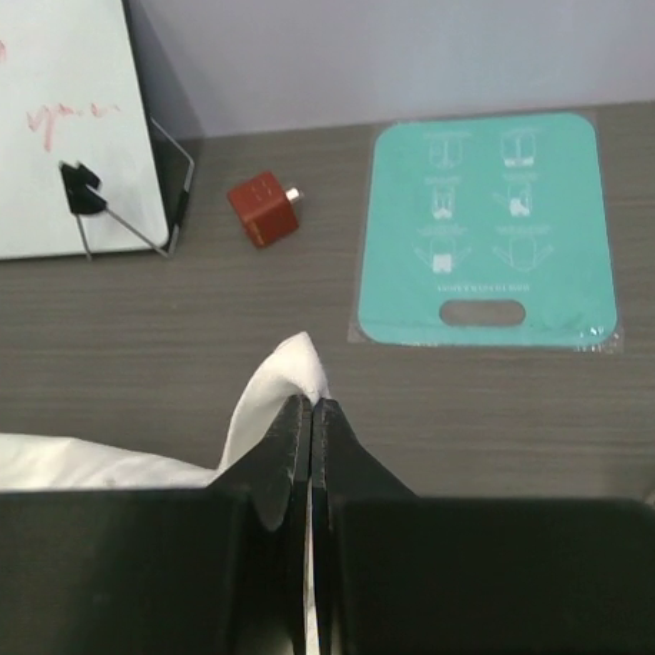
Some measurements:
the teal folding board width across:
9.8 inches.
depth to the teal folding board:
23.3 inches.
